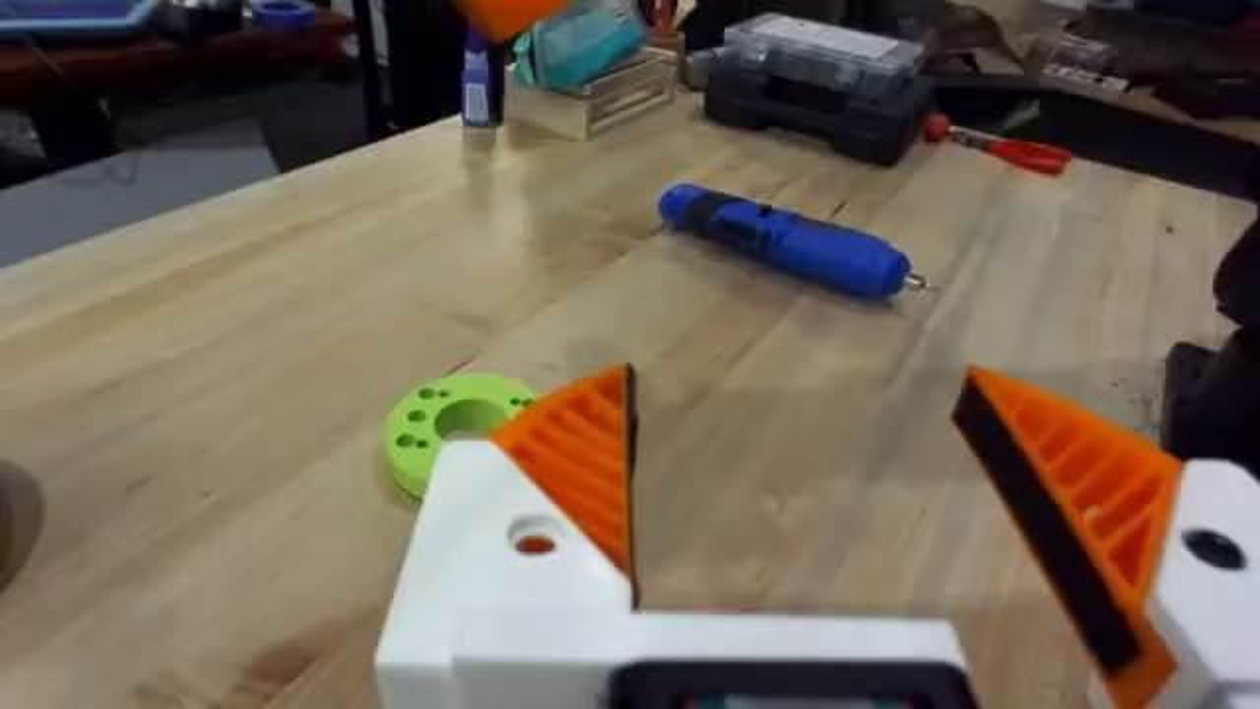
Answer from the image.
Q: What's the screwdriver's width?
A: about 4.7 centimetres
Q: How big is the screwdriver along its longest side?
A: about 22.3 centimetres
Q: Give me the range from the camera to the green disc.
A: about 40.2 centimetres
